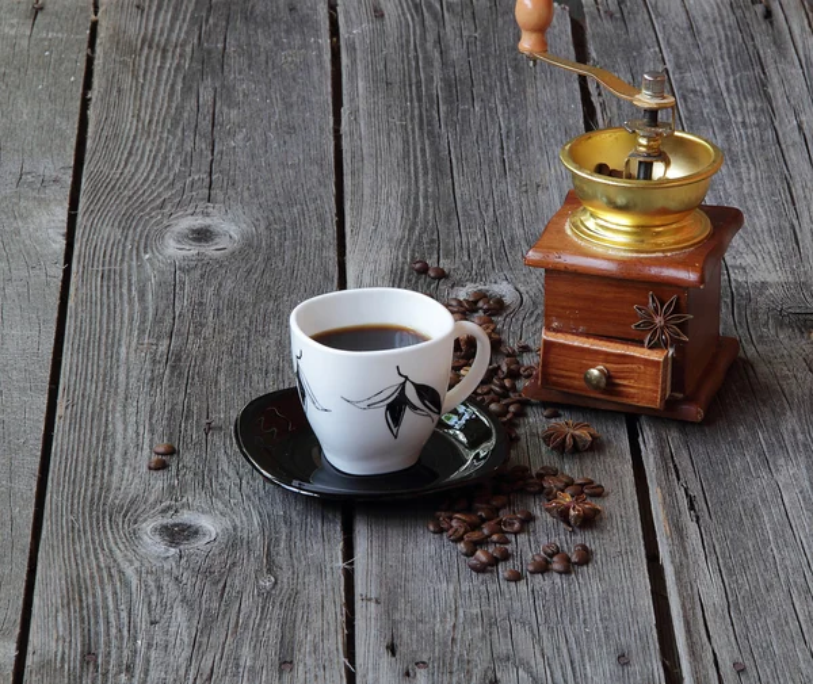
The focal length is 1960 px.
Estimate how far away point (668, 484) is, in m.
1.012
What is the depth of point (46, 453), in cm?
104.6
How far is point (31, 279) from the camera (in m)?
1.234
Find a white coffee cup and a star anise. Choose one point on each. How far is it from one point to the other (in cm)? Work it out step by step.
White coffee cup: pixel (380, 381), depth ≈ 95.0 cm
Star anise: pixel (660, 323), depth ≈ 103.1 cm
Gap in the image plane ≈ 14.9 cm
Depth gap = 103.1 - 95.0 = 8.1 cm
Distance = sqrt(gap in the image plane^2 + depth gap^2) = sqrt(14.9^2 + 8.1^2) = 17.0 cm
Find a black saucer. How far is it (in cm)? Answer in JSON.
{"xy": [316, 477], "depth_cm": 98.9}
